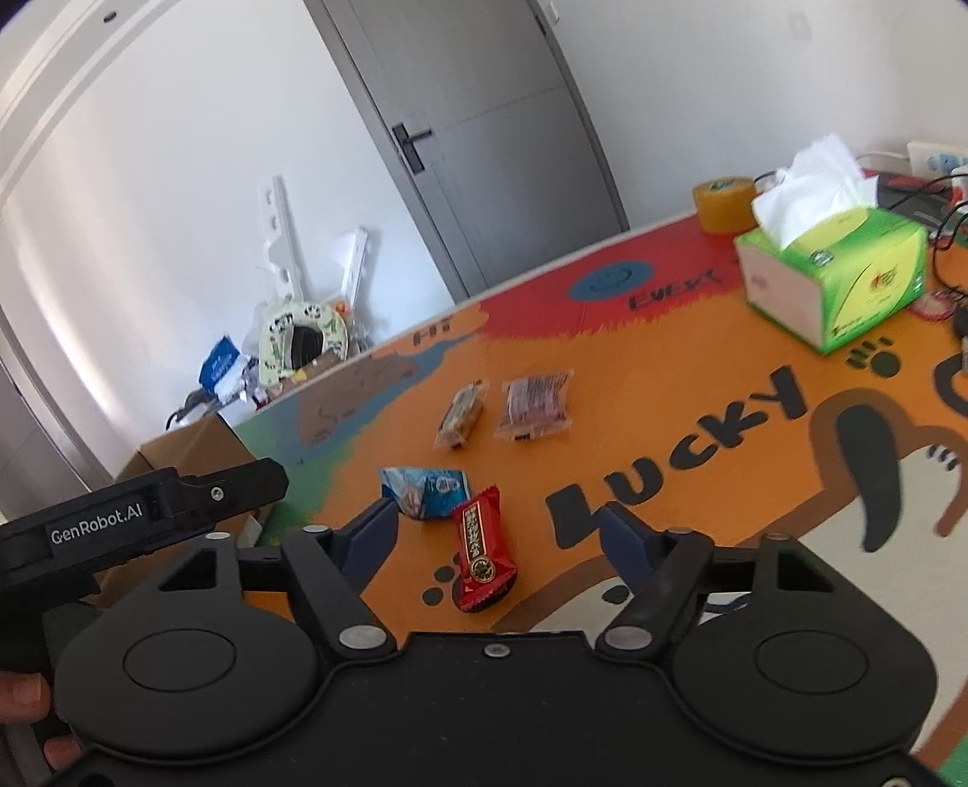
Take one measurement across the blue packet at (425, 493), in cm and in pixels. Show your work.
Physical size ≈ 3.0 cm
Edges: (425, 468), (425, 519)
Size in pixels = 519 − 468 = 51 px
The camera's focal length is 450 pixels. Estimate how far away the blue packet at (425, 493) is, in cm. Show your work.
Depth = focal length × physical size ÷ size in pixels = 450 × 3.0 ÷ 51 = 26.5 cm
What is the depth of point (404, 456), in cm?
34.5
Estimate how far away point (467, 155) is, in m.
1.668
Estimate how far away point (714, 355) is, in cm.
28.6
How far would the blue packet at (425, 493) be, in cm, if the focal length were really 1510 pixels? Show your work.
Depth = focal length × physical size ÷ size in pixels = 1510 × 3.0 ÷ 51 = 88.8 cm
